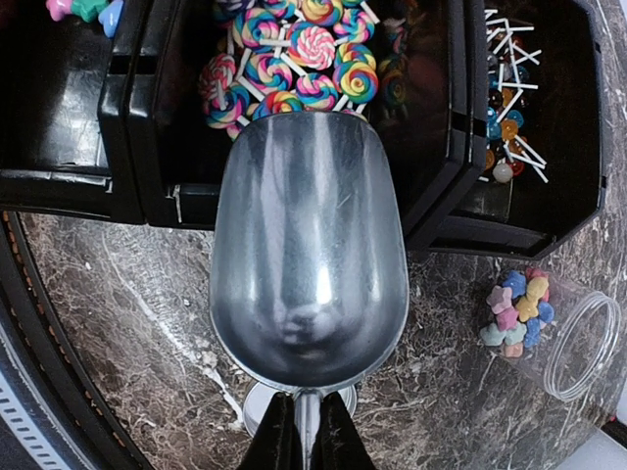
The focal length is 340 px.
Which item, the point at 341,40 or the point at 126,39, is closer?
the point at 126,39

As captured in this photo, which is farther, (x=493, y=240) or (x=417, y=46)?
(x=493, y=240)

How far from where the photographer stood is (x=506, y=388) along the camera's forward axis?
289mm

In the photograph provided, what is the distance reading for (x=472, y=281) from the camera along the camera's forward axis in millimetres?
249

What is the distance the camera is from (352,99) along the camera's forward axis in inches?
6.61

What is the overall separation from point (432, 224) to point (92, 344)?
0.759 feet

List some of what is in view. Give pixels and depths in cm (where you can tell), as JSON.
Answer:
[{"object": "empty metal scoop", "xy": [309, 255], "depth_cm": 9.1}, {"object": "glass jar", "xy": [578, 343]}]

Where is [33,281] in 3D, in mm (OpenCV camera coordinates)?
(-190, 33, 182)

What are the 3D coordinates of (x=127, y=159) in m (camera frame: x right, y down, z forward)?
(-0.062, -0.027, 0.106)

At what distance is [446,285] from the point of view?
24.4 centimetres

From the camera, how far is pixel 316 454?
62 millimetres

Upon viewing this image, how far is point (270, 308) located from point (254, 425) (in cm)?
19.7

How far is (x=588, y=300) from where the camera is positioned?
6.68 inches

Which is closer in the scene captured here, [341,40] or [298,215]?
[298,215]

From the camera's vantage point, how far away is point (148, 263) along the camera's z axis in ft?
0.646

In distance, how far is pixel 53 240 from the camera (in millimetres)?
180

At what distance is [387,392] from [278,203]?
22.3 centimetres
